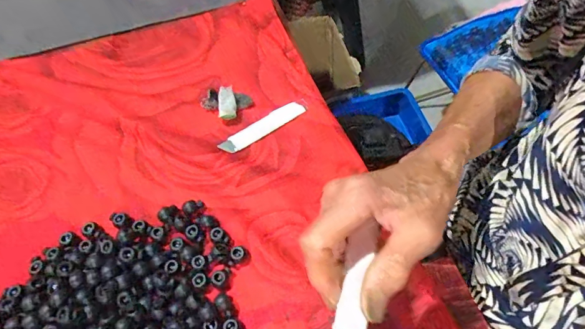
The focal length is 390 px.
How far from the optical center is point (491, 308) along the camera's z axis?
0.328 meters

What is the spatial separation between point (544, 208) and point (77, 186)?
1.372 ft

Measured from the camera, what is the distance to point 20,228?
375 millimetres

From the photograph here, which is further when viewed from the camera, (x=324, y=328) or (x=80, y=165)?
(x=80, y=165)

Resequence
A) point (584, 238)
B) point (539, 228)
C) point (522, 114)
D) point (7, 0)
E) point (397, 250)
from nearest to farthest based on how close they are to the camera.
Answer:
point (397, 250), point (584, 238), point (539, 228), point (522, 114), point (7, 0)

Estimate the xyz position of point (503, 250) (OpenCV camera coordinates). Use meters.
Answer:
(0.181, 0.074, 0.333)

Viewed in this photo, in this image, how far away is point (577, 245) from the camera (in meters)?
0.266

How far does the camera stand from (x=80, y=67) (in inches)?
18.86

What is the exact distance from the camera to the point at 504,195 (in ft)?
1.143

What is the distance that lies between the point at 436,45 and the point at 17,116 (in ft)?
2.487

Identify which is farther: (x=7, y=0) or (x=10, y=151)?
(x=7, y=0)

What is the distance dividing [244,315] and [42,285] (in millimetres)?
168

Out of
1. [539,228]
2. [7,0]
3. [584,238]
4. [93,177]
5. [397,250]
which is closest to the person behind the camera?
[397,250]

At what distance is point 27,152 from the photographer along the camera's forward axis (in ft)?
1.393

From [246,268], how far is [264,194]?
7.2 centimetres

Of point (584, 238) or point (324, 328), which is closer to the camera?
point (584, 238)

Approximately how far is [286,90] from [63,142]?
0.252 m

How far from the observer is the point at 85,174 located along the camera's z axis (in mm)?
401

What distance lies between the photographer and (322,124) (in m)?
0.426

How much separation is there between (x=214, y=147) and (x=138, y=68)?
0.165m

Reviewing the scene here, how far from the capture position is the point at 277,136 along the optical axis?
16.45 inches

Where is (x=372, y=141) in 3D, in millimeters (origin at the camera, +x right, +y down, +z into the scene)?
(158, -45, 776)

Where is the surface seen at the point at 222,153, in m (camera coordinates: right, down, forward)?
(-0.072, -0.011, 0.403)
